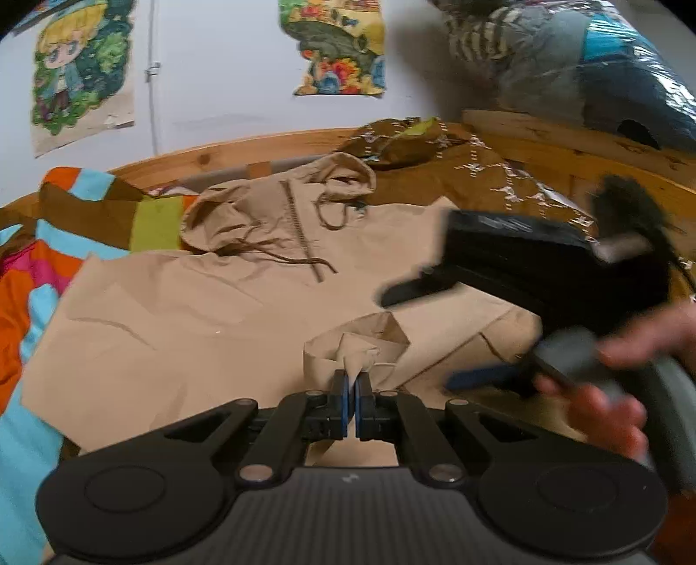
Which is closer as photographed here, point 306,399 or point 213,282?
point 306,399

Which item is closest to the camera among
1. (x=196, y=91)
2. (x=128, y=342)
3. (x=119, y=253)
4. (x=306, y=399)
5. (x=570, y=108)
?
(x=306, y=399)

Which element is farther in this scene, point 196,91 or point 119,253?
point 196,91

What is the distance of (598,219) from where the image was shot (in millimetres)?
155

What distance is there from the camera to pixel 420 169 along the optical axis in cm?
59.8

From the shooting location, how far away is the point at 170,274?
37.8 cm

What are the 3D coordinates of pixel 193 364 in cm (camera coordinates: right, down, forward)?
(-15.0, 5.9, 27.6)

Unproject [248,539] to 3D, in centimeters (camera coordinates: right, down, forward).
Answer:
(-1.7, 3.9, 4.0)

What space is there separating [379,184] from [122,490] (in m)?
0.611

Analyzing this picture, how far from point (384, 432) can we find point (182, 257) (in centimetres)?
41.0

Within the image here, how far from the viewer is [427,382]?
0.274 metres

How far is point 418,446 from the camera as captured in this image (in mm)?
69

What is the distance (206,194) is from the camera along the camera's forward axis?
0.446 m

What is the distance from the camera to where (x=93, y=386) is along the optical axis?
0.704ft

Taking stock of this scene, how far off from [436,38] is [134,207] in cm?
84.6

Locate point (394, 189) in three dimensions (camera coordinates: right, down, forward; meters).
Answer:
(0.079, -0.210, 0.574)

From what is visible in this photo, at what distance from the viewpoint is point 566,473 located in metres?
0.051

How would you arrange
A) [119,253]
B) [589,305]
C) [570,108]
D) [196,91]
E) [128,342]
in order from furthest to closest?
[196,91], [570,108], [119,253], [128,342], [589,305]

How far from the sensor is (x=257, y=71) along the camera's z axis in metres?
0.539

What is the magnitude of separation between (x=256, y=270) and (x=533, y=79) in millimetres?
630

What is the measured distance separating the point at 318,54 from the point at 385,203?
41.0 centimetres

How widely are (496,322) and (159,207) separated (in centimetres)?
50.7
